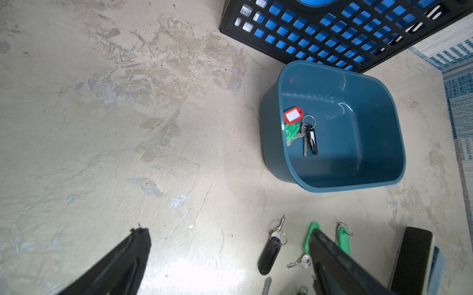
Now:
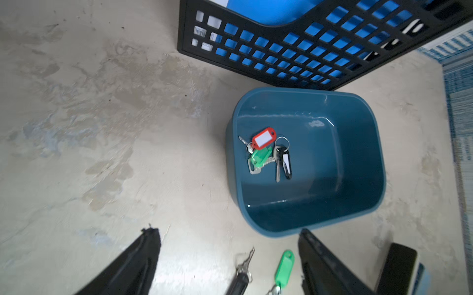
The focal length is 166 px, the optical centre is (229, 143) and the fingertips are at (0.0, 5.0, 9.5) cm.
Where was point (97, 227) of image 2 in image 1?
[147, 177]
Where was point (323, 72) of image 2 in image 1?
[348, 57]
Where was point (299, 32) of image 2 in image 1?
[337, 13]
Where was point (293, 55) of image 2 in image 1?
[324, 38]
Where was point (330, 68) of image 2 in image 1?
[354, 53]
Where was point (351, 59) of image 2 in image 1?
[376, 43]
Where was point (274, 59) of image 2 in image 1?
[305, 43]
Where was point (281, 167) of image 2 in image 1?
[308, 143]
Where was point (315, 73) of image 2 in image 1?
[341, 58]
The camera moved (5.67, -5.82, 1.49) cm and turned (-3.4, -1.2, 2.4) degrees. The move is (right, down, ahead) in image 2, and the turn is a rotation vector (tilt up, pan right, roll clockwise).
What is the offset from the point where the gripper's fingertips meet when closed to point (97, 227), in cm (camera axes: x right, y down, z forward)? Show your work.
Same point in image 1: (147, 177)
Lens distortion: small
Corrected for the turn = (147, 177) rotated by (3.4, 1.2, -2.4) degrees = (153, 170)
Parallax in y = 170 - 227 = -57 px
Pixels from centre = 170 - 143 = 27 px
Depth = (focal length · move down - pixels from centre · move ahead) / parallax = (166 · (-5.82) - 27 · 1.49) / (-57) = (-966.12 - 40.23) / (-57) = -1006.35 / (-57) = 17.7 cm
Right of the camera ≈ -14.1 cm
Down from the camera ≈ 8.4 cm
Offset = (right, down, depth) - fingertips = (-14.1, 8.4, 17.7) - (0.0, 5.0, 9.5) = (-14.1, 3.4, 8.2) cm
Would closing now pinch that exact spot? no
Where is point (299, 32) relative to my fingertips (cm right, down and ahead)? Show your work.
Same point in image 1: (337, 13)
Lens distortion: small
Corrected for the turn = (337, 13) rotated by (3.4, 1.2, -2.4) degrees = (342, -11)
Parallax in x = 342 - 299 = 43 px
Pixels from centre = 342 - 229 = 113 px
Depth = (focal length · move right - pixels from centre · move ahead) / parallax = (166 · 5.67 - 113 · 1.49) / 43 = (941.22 - 168.37) / 43 = 772.85 / 43 = 18.0 cm
Right of the camera ≈ 7.7 cm
Down from the camera ≈ -11.3 cm
Offset = (right, down, depth) - fingertips = (7.7, -11.3, 18.0) - (0.0, 5.0, 9.5) = (7.7, -16.3, 8.5) cm
Would closing now pinch that exact spot? no
